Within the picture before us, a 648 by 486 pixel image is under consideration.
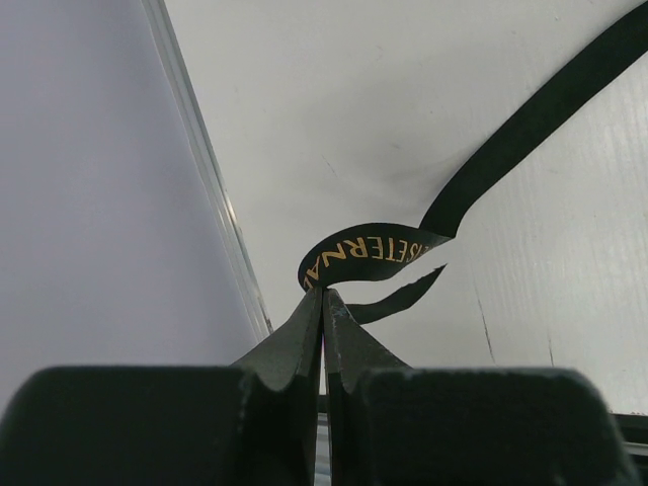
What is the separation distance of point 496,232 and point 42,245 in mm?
352

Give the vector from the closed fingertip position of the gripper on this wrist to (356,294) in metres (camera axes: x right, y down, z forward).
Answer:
(0.028, 0.022, 0.195)

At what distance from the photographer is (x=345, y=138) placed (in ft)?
1.001

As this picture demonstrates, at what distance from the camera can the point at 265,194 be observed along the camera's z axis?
361 millimetres

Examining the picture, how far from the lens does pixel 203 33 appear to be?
1.117 feet

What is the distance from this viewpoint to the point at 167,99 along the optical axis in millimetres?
438

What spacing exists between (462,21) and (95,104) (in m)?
0.329

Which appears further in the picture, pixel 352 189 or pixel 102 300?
pixel 102 300

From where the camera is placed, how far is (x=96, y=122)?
0.372 metres

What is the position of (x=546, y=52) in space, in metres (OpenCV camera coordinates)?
(0.127, -0.113, 0.226)

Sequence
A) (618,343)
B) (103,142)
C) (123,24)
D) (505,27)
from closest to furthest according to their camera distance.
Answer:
1. (505,27)
2. (618,343)
3. (103,142)
4. (123,24)

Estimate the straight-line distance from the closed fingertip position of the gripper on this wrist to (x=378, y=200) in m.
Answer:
0.173

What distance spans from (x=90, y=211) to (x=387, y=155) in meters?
0.268

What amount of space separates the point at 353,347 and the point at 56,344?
1.080 feet

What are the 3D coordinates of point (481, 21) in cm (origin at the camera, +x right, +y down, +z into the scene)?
(9.4, -13.7, 23.7)

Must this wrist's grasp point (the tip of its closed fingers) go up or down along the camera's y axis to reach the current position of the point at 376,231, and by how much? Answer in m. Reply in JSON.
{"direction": "up", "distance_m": 0.024}

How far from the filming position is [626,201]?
0.753ft

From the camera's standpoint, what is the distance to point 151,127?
0.421m

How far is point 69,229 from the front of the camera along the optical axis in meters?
0.339

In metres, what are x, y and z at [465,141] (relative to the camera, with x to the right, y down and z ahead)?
(0.092, -0.072, 0.263)

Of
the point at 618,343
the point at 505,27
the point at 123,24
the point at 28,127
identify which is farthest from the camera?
the point at 123,24

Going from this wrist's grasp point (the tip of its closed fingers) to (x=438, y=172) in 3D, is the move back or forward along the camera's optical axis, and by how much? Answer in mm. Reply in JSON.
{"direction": "forward", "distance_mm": 129}

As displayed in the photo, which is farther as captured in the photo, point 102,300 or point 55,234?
point 102,300

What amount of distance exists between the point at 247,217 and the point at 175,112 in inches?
6.54

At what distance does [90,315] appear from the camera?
345mm

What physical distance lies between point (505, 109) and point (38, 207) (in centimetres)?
35.9

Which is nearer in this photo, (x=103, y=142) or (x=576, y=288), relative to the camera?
(x=576, y=288)
